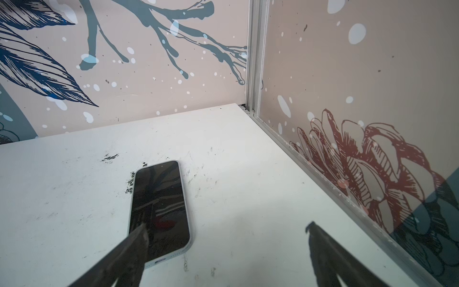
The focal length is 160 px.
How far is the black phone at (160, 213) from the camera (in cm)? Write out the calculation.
Actual size ≈ 7.5 cm
Opposite edges: (130, 219), (186, 209)
Size in the image = √((186 − 130)² + (219 − 209)²) = 57 px
Depth = focal length × actual size ÷ size in the image = 160 × 7.5 ÷ 57 = 21.1 cm
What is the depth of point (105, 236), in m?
0.206
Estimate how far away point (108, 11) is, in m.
0.338
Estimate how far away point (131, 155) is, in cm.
32.8
